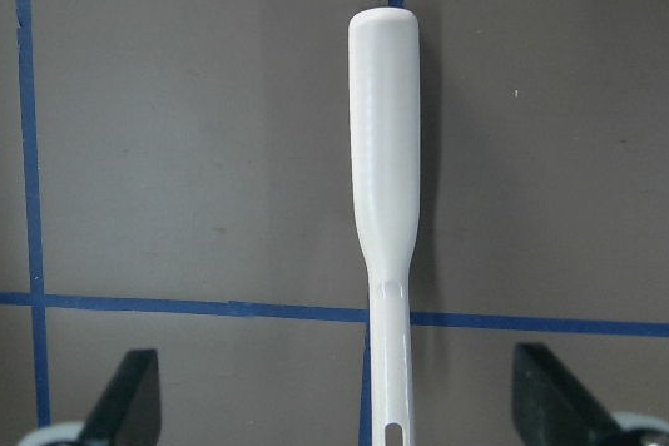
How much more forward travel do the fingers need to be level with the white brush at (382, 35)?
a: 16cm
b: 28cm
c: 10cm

a

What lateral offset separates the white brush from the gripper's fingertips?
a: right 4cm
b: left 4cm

a

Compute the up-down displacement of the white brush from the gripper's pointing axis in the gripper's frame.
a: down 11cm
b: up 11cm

b

